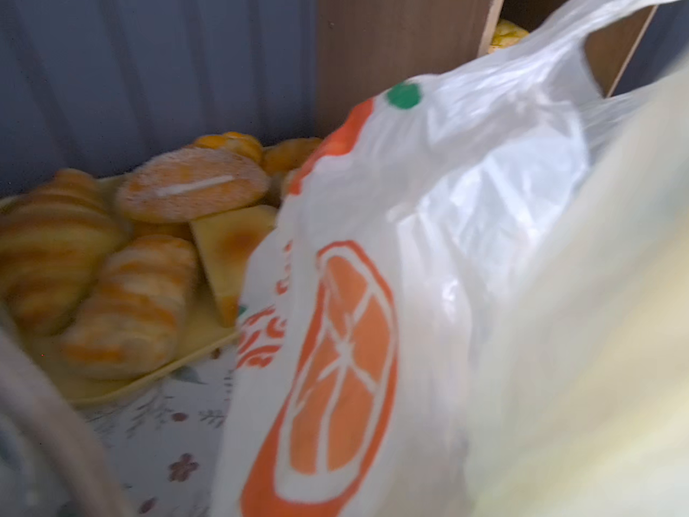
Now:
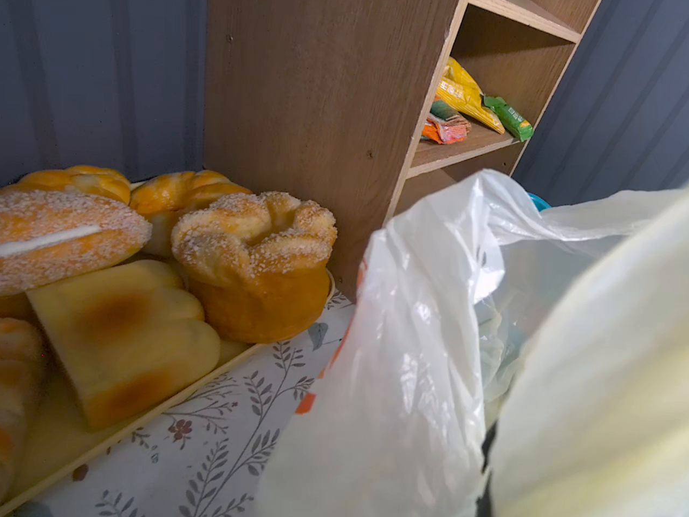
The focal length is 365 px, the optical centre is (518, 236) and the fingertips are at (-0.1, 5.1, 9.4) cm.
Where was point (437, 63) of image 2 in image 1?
[484, 32]
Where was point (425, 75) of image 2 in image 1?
[474, 46]
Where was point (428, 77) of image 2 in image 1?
[476, 47]
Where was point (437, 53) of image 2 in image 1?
[484, 22]
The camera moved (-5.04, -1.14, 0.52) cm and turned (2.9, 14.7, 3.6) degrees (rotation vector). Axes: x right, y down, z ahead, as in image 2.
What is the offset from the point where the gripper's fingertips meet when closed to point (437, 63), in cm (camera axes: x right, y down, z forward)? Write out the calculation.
In image 1: (484, 32)
Lens distortion: small
With the camera's turn undone = (484, 32) rotated by (-2.9, -14.7, -3.6) degrees = (374, 49)
Shift in x = 374 − 437 = -63 px
Pixels from centre = 374 − 518 = -144 px
Depth = (focal length × move right − pixels from centre × move ahead) / shift = (365 × (-5.04) − (-144) × 0.52) / (-63) = (-1839.6 − (-74.88)) / (-63) = -1764.72 / (-63) = 28.0 cm
Right of the camera ≈ -6.2 cm
Down from the camera ≈ -12.5 cm
Offset = (right, down, depth) − fingertips = (-6.2, -12.5, 28.0) − (-0.1, 5.1, 9.4) = (-6.1, -17.6, 18.6) cm
Between the fingers? no
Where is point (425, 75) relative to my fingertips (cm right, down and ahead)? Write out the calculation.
In image 1: (474, 46)
Lens distortion: small
With the camera's turn undone = (474, 46) rotated by (-2.9, -14.7, -3.6) degrees = (364, 63)
Shift in x = 364 − 425 = -61 px
Pixels from centre = 364 − 518 = -154 px
Depth = (focal length × move right − pixels from centre × move ahead) / shift = (365 × (-5.04) − (-154) × 0.52) / (-61) = (-1839.6 − (-80.08)) / (-61) = -1759.52 / (-61) = 28.8 cm
Right of the camera ≈ -7.4 cm
Down from the camera ≈ -11.9 cm
Offset = (right, down, depth) − fingertips = (-7.4, -11.9, 28.8) − (-0.1, 5.1, 9.4) = (-7.3, -17.0, 19.4) cm
Between the fingers? no
